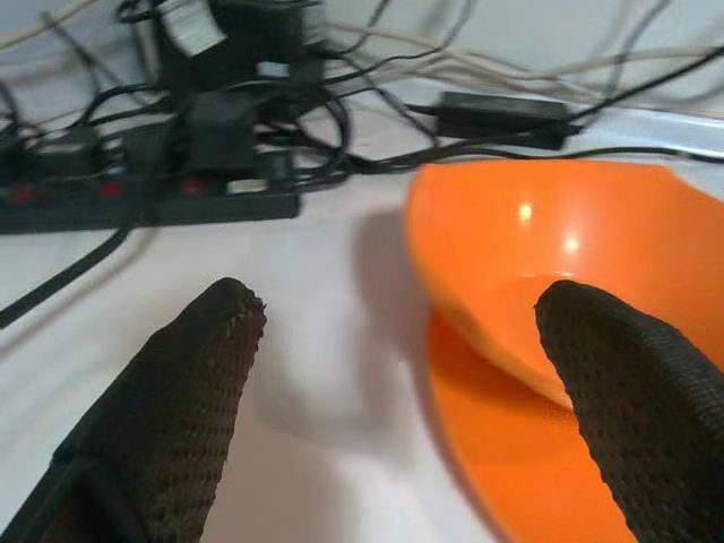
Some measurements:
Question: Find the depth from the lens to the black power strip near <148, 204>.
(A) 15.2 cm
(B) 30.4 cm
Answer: (B)

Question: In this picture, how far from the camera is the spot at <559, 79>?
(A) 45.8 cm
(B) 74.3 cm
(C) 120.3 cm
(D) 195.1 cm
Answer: (A)

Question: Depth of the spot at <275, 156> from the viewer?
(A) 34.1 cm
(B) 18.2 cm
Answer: (A)

